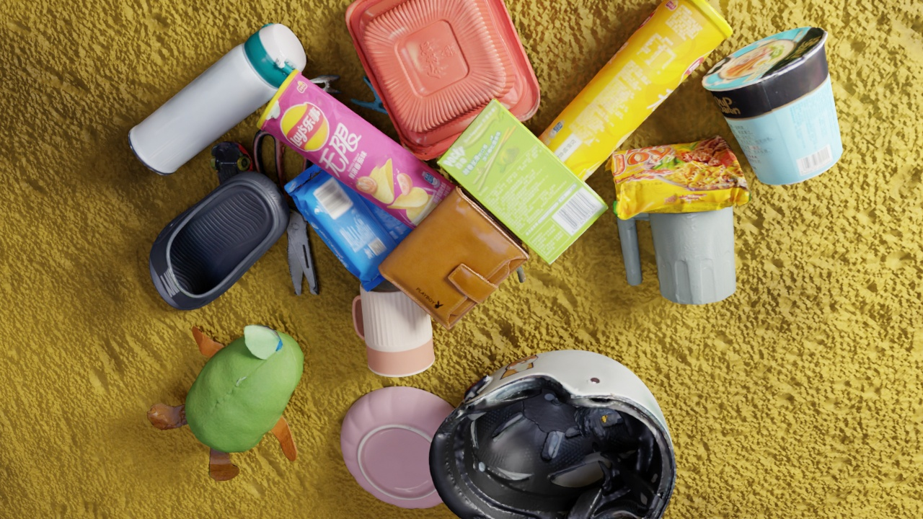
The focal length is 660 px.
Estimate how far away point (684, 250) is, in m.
0.669
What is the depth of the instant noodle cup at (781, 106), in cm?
63.4
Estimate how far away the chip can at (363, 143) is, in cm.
69.8
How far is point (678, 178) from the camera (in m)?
0.641
